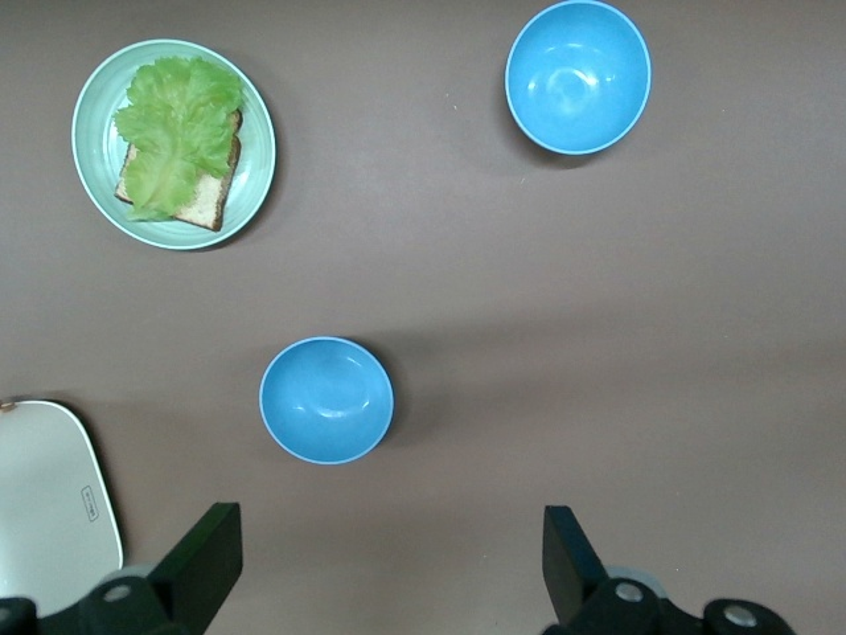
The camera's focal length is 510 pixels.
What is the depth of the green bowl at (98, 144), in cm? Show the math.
Real span ≈ 20.1 cm
Opposite edges: (173, 40), (173, 249)
Span in pixels = 249 - 40 = 209 px
Distance = focal length · real span / span in pixels = 510 · 20.1 / 209 = 49.0 cm
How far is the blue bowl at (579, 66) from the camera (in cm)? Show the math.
Real span ≈ 13.3 cm
Opposite edges: (505, 77), (651, 77)
Span in pixels = 651 - 505 = 146 px
Distance = focal length · real span / span in pixels = 510 · 13.3 / 146 = 46.5 cm
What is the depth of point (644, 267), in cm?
54.7
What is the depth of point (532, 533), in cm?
59.8
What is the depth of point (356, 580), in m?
0.609
